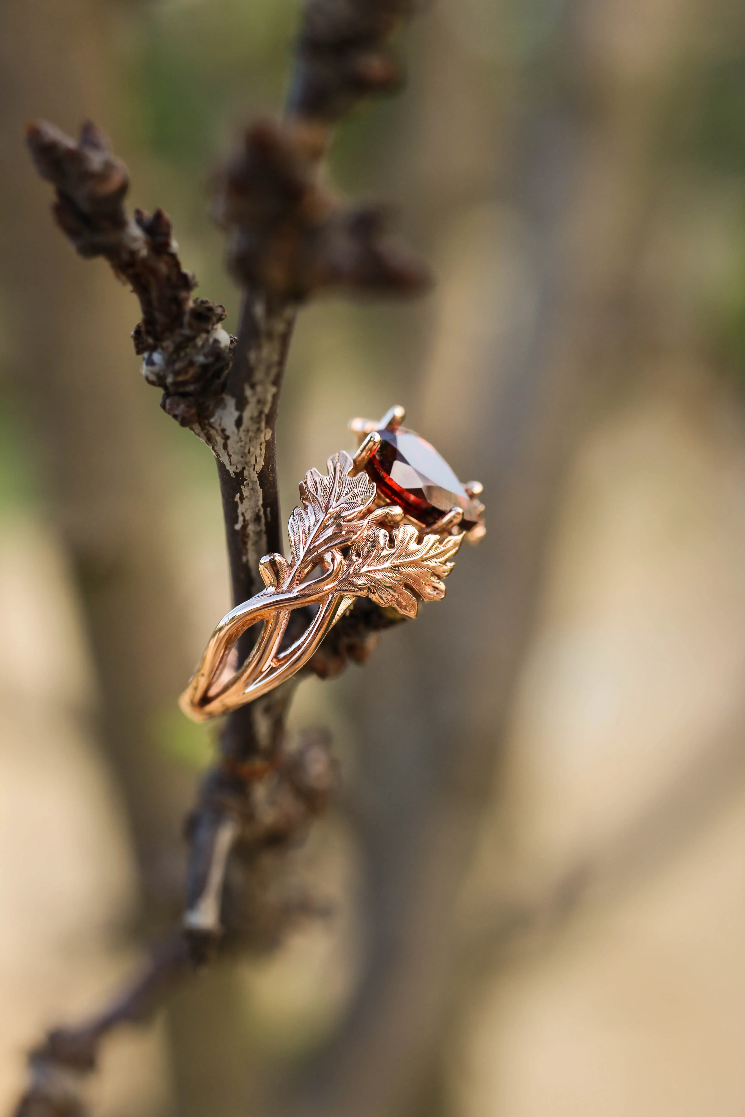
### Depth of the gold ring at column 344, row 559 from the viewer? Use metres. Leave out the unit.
0.074

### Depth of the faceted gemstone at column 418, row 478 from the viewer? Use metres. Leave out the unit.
0.076

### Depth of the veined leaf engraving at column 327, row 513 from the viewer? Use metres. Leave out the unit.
0.074

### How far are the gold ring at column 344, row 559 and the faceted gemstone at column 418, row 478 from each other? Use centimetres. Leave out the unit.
0.7

